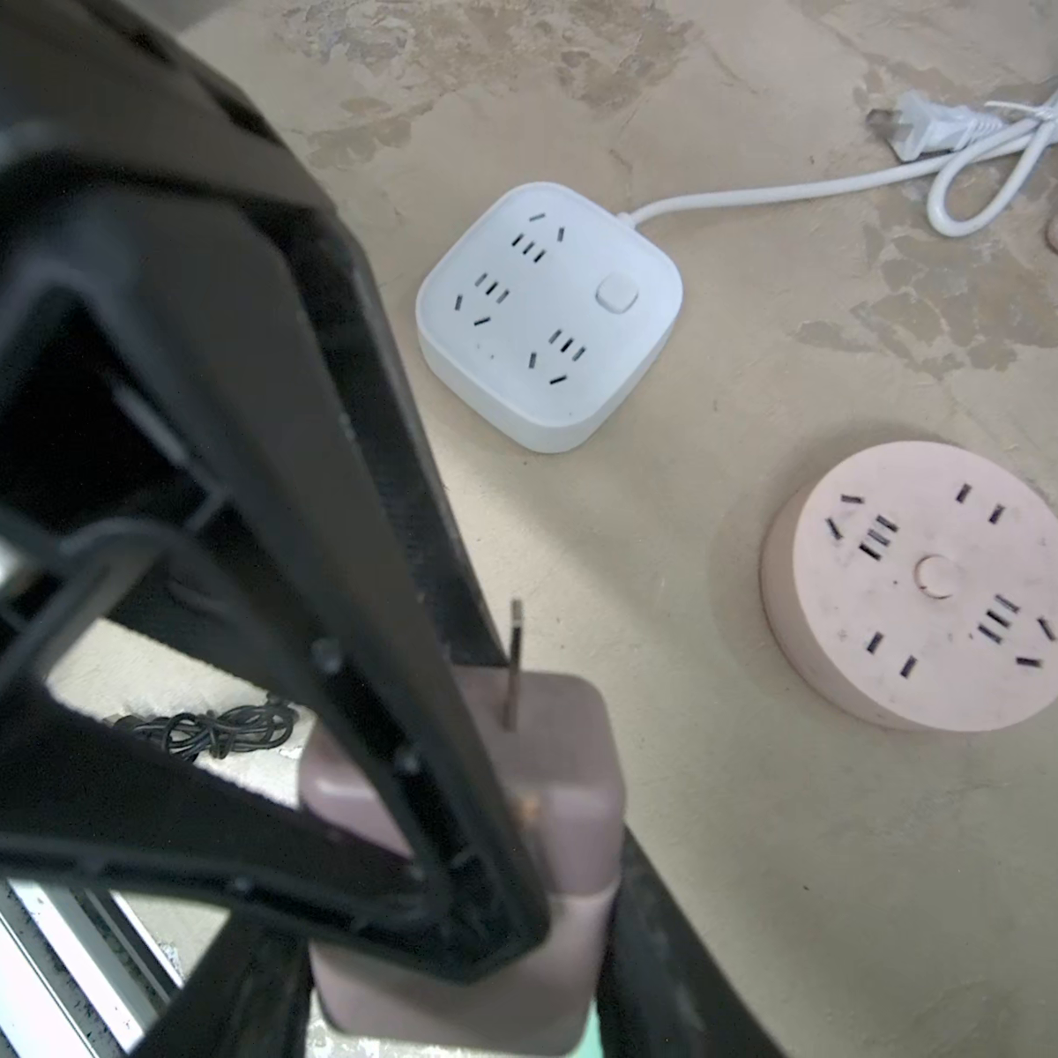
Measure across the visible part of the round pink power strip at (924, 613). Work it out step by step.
Actual size ≈ 10.0 cm
Edges: (924, 442), (924, 729)
Apparent size = 729 − 442 = 287 px
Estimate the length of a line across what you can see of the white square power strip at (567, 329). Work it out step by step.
Actual size ≈ 10.0 cm
Edges: (457, 242), (635, 384)
Apparent size = √((635 − 457)² + (384 − 242)²) = 228 px
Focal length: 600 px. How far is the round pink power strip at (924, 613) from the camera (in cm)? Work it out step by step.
Distance = focal length × actual size ÷ apparent size = 600 × 10.0 ÷ 287 = 20.9 cm
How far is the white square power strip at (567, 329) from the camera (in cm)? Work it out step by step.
Distance = focal length × actual size ÷ apparent size = 600 × 10.0 ÷ 228 = 26.3 cm
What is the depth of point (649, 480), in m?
0.264
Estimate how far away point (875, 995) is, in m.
0.210
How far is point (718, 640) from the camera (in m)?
0.245
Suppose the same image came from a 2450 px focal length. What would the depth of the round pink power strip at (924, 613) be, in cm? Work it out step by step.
Distance = focal length × actual size ÷ apparent size = 2450 × 10.0 ÷ 287 = 85.4 cm
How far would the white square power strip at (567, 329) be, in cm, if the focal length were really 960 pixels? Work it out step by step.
Distance = focal length × actual size ÷ apparent size = 960 × 10.0 ÷ 228 = 42.1 cm
